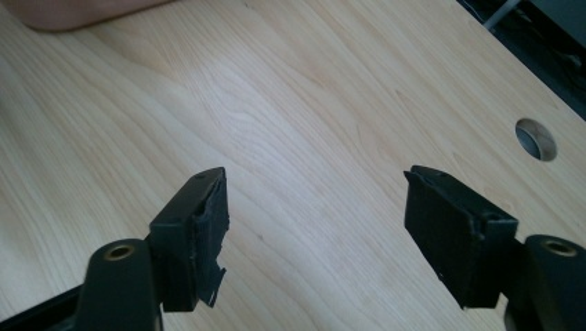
<question>Which of the spot at pixel column 521, row 299 and the spot at pixel column 237, row 282 is the camera farther from?</question>
<answer>spot at pixel column 237, row 282</answer>
<question>How far does the spot at pixel column 386, row 72 lie from the point of view of this shot, in inches? Leave out the unit.</question>
<answer>11.3</answer>
<question>So which is further, the spot at pixel column 317, row 15 or the spot at pixel column 297, row 297?</question>
<answer>spot at pixel column 317, row 15</answer>
<question>Estimate the camera's range to the spot at pixel column 581, row 206. I need it in inches. Leave out the unit.</question>
<answer>11.0</answer>
<question>What is the direct line distance between the spot at pixel column 317, row 15 and the spot at pixel column 297, row 297, in inches? Leave out the unit.</question>
<answer>9.9</answer>
<question>What's the camera's distance to the spot at pixel column 386, row 21, in inches? Leave out the unit.</question>
<answer>12.5</answer>
